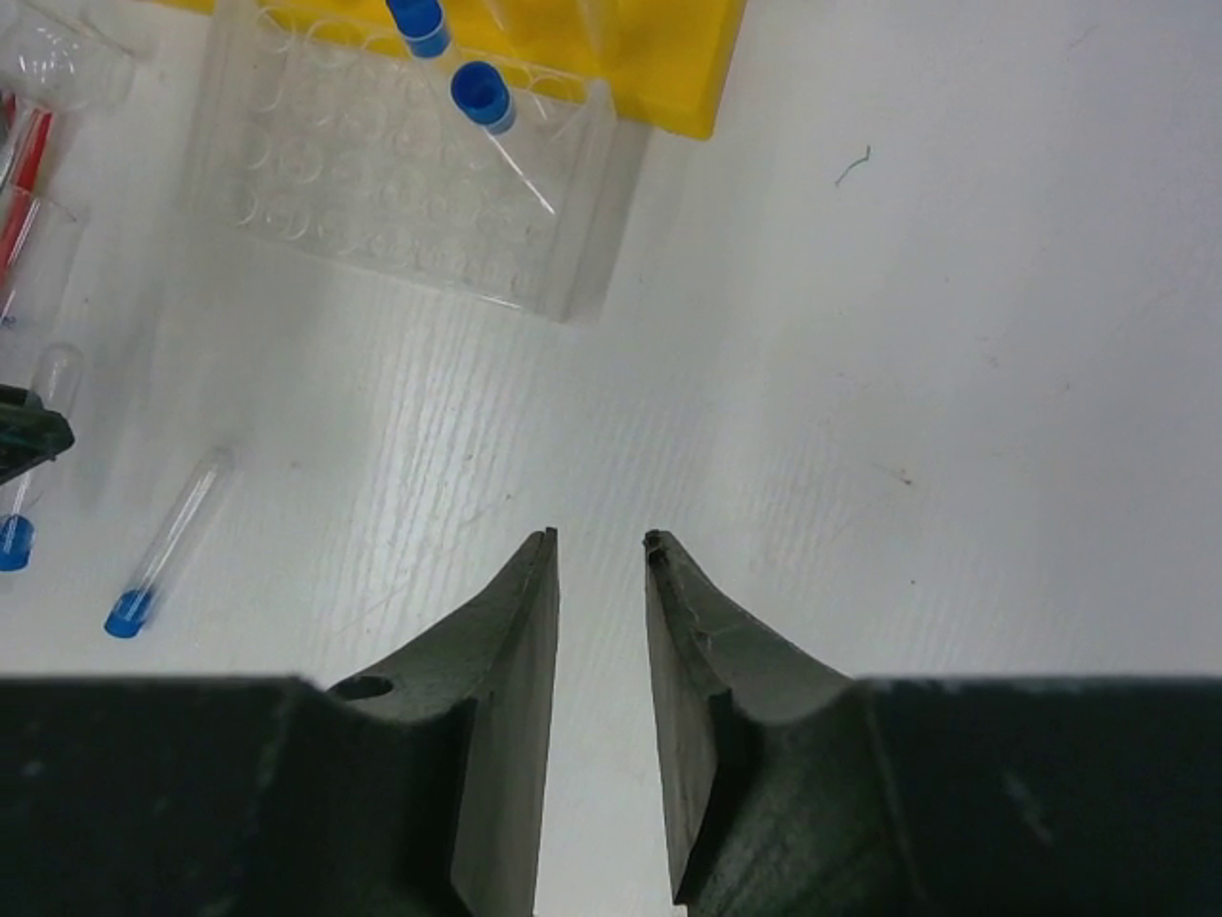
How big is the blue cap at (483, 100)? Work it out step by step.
Real span ≈ 1.8 cm
Opposite edges: (466, 66), (499, 132)
Apparent span = √((499 - 466)² + (132 - 66)²) = 74 px
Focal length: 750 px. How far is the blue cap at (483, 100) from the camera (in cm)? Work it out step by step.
Depth = focal length × real span / apparent span = 750 × 1.8 / 74 = 18.2 cm
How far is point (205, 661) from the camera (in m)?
0.30
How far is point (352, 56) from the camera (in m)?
0.27
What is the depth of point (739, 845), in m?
0.06
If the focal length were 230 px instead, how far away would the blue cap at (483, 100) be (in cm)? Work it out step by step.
Depth = focal length × real span / apparent span = 230 × 1.8 / 74 = 5.6 cm
